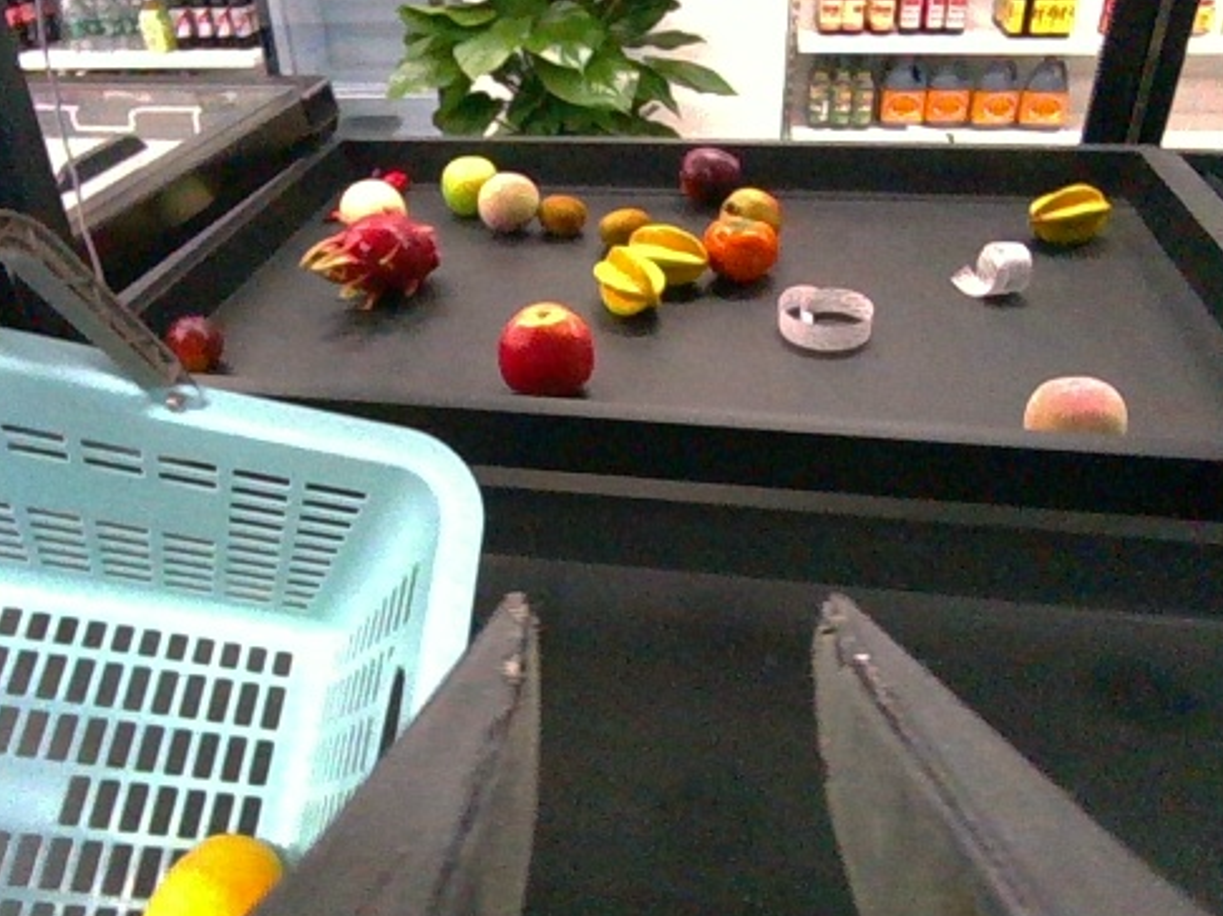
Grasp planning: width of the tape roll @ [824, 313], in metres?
0.098 metres
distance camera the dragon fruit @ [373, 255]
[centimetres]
114.1 centimetres
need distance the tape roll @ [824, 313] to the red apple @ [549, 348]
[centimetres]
33.2 centimetres
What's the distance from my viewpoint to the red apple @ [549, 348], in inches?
38.1 inches
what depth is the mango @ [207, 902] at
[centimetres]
42.7 centimetres
